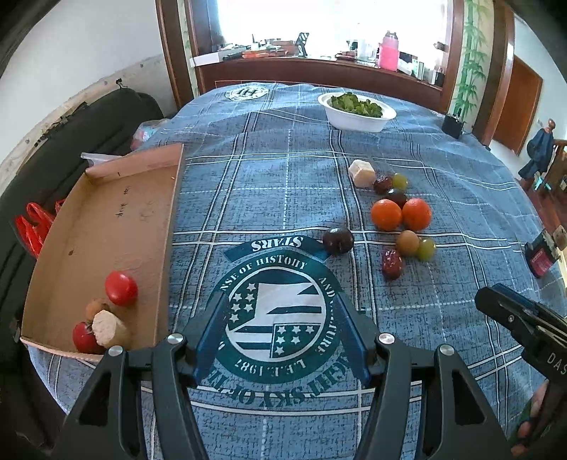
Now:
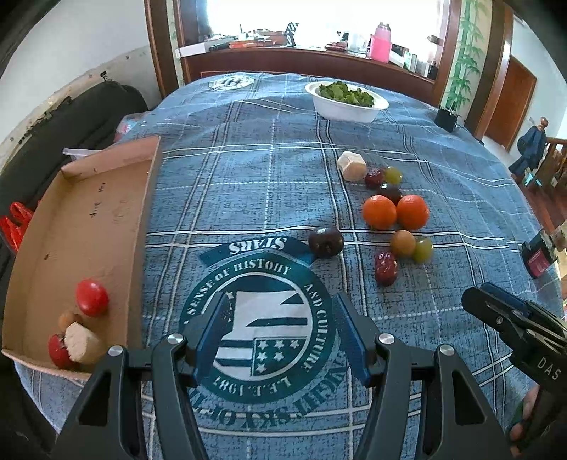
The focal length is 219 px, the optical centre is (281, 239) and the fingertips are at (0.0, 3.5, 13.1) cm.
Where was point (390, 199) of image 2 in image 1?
[396, 202]
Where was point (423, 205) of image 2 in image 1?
[426, 208]
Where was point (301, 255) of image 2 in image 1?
[316, 252]
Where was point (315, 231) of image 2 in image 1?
[328, 231]
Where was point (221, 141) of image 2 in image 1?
[240, 150]
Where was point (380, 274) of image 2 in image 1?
[386, 269]
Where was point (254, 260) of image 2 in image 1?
[274, 256]
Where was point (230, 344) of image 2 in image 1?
[252, 329]
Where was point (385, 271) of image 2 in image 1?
[391, 266]
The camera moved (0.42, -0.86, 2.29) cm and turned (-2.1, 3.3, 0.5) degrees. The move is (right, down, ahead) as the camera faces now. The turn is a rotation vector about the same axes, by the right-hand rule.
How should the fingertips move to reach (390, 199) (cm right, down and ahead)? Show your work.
In image 1: (396, 202)
Lens distortion: too large to triangulate
Estimated depth ≈ 20.4 cm
Right of the camera ≈ 11.3 cm
Down from the camera ≈ -4.2 cm
Offset = (right, down, depth) − fingertips = (11.3, -4.2, 20.4) − (0.0, 3.5, 13.1) = (11.3, -7.7, 7.3) cm
Between the fingers? no
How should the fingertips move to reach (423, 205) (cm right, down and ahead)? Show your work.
In image 1: (426, 208)
Lens distortion: too large to triangulate
Estimated depth ≈ 18.1 cm
Right of the camera ≈ 14.0 cm
Down from the camera ≈ -3.3 cm
Offset = (right, down, depth) − fingertips = (14.0, -3.3, 18.1) − (0.0, 3.5, 13.1) = (14.0, -6.8, 5.0) cm
Between the fingers? no
